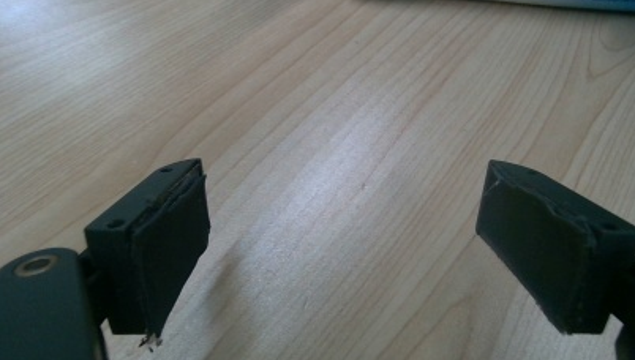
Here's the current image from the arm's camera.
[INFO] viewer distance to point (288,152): 14.3 centimeters
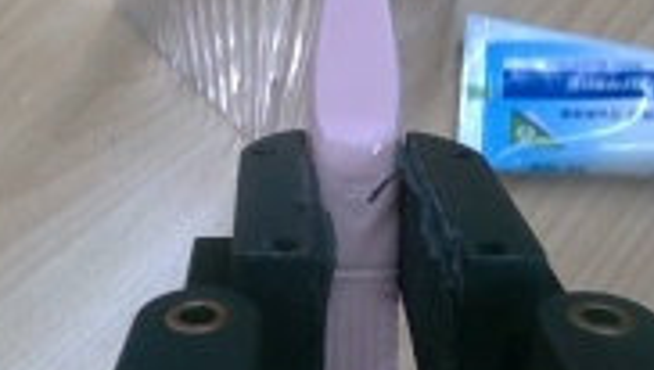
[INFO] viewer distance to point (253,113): 23.6 centimeters
